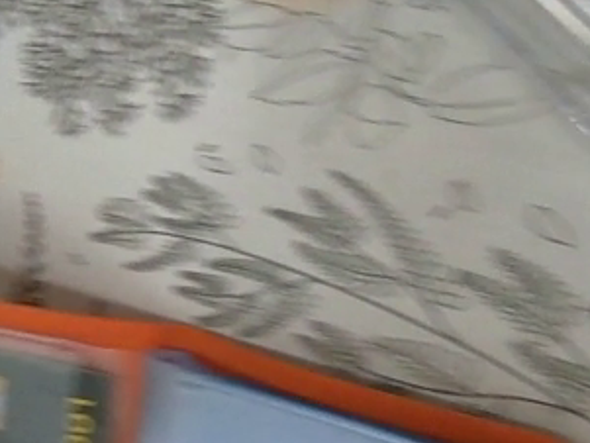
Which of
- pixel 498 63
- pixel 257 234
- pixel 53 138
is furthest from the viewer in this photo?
pixel 53 138

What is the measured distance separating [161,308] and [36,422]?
3.2 centimetres

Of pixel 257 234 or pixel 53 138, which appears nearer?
pixel 257 234

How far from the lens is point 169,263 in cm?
14.4

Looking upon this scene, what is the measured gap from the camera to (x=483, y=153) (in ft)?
0.38

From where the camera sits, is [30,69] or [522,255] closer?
[522,255]

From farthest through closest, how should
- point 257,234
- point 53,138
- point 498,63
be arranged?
point 53,138
point 257,234
point 498,63

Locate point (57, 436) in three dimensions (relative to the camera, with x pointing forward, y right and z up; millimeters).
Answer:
(139, -45, -40)

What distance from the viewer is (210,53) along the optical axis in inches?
5.36

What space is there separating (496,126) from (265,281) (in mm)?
47

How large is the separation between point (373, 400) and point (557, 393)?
0.094ft

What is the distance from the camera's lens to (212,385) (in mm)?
132

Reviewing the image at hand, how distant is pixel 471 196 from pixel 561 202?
13 millimetres

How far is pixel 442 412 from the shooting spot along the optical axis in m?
0.12

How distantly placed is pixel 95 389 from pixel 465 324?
67mm

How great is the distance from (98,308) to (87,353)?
0.02 metres

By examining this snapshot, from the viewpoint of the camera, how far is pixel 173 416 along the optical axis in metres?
0.14

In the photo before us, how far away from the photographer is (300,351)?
13.2cm

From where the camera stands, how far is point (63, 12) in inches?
5.98

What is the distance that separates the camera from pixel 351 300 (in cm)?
12.7

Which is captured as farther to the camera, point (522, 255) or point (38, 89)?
point (38, 89)

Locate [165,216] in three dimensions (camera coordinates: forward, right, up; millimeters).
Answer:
(143, -24, 1)

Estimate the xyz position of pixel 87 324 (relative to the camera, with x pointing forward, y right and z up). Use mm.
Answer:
(140, -39, -19)
